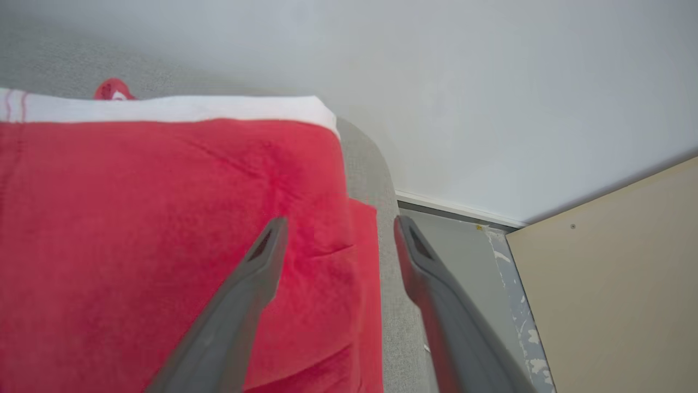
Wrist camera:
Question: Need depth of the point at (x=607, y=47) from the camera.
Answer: In camera coordinates, the point at (x=607, y=47) has a depth of 382 mm.

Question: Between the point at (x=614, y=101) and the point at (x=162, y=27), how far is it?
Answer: The point at (x=614, y=101) lies at a distance from the point at (x=162, y=27) of about 717 mm.

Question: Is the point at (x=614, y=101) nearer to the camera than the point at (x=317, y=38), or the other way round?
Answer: Of the point at (x=317, y=38) and the point at (x=614, y=101), the lower depth value goes to the point at (x=317, y=38).

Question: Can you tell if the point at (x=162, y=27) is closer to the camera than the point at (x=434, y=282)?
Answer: No.

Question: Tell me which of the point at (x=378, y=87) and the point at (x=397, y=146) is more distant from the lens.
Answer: Comparing the point at (x=397, y=146) and the point at (x=378, y=87), the more distant object is the point at (x=397, y=146).

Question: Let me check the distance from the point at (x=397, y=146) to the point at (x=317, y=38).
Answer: Between the point at (x=397, y=146) and the point at (x=317, y=38), the distance is 245 mm.

